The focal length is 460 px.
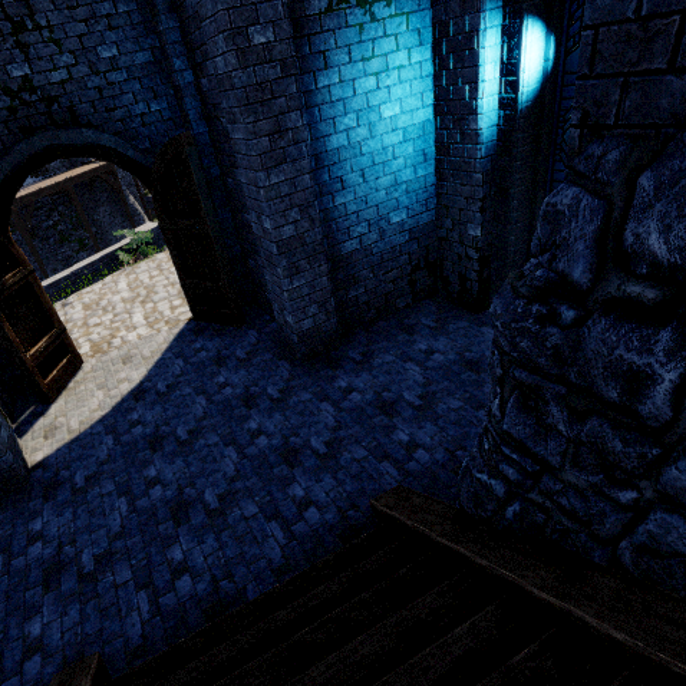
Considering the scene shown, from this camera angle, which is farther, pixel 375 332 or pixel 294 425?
pixel 375 332

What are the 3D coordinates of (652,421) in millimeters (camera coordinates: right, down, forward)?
(1327, 353, 2121)

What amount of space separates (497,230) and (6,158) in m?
7.73

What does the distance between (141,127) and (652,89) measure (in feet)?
26.6

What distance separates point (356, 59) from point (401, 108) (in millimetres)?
983

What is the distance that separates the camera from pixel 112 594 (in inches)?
170

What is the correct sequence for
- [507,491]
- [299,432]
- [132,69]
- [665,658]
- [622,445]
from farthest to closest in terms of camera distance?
[132,69] → [299,432] → [507,491] → [622,445] → [665,658]

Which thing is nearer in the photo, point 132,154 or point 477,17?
point 477,17

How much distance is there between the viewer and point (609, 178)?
220 centimetres

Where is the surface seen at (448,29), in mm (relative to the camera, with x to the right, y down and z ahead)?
(1340, -4101, 6627)

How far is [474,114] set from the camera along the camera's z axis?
6753mm

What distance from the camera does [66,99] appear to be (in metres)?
7.33

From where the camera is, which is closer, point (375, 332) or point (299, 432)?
point (299, 432)

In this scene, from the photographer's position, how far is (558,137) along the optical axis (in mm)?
6542

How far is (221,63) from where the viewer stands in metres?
5.80

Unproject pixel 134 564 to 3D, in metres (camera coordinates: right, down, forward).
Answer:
(-2.28, 2.43, 4.61)

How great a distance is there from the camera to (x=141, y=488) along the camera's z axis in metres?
5.59

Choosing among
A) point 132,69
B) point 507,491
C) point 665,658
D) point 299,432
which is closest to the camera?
point 665,658

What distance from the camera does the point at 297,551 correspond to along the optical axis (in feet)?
14.9

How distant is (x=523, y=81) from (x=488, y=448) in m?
5.09

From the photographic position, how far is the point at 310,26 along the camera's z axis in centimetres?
611

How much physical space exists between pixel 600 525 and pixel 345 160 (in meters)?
5.94

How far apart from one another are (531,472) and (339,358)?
4.94 meters
